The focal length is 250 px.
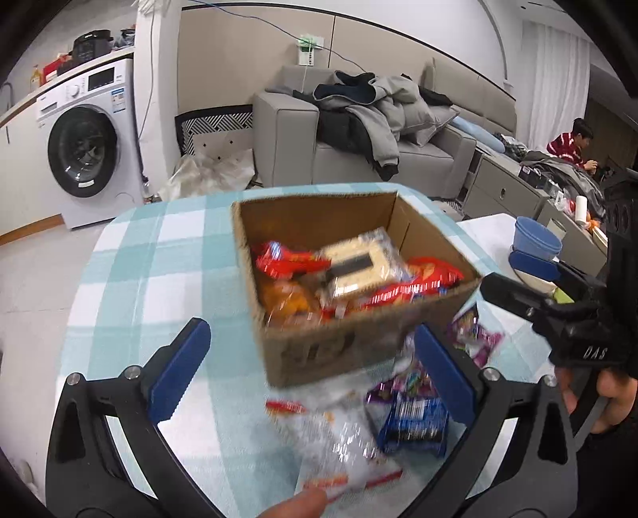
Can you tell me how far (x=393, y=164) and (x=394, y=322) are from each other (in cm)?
105.9

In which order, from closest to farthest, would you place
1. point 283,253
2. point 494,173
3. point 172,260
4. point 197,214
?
point 283,253
point 172,260
point 197,214
point 494,173

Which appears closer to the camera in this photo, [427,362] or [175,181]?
[427,362]

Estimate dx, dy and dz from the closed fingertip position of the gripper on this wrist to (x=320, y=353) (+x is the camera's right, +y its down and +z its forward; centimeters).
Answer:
(0.6, 3.9, 3.4)

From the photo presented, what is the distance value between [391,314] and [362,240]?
11.4 centimetres

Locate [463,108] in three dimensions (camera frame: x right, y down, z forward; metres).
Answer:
(1.499, -1.416, 1.797)

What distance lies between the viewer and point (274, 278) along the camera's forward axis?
0.226 m

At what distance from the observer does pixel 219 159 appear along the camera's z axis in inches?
63.43

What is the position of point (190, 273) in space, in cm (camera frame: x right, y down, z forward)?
(-15.9, 3.0, 29.2)

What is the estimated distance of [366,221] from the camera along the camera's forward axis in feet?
0.991

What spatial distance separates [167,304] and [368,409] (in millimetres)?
247

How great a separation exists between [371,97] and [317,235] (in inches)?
45.02

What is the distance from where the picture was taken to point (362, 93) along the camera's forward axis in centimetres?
110.9

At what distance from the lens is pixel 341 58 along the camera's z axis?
1.381 metres

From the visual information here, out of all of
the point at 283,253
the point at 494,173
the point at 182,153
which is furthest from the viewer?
the point at 182,153

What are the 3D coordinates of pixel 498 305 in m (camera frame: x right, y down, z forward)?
(0.118, 0.035, 0.120)

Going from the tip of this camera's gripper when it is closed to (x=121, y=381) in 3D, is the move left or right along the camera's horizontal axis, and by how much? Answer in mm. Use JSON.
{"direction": "left", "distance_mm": 62}

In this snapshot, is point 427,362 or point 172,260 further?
point 172,260

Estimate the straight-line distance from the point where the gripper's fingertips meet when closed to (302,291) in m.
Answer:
0.090

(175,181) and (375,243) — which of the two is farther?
(175,181)

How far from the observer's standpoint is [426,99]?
127.8 cm

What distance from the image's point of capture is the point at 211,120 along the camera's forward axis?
1406 mm

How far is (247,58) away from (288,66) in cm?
28.7

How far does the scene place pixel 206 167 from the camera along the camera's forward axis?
1.482 meters

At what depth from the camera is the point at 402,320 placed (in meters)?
0.172

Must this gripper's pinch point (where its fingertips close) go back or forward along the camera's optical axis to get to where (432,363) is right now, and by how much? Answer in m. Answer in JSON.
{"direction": "back", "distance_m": 0.043}

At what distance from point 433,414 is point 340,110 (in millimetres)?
1247
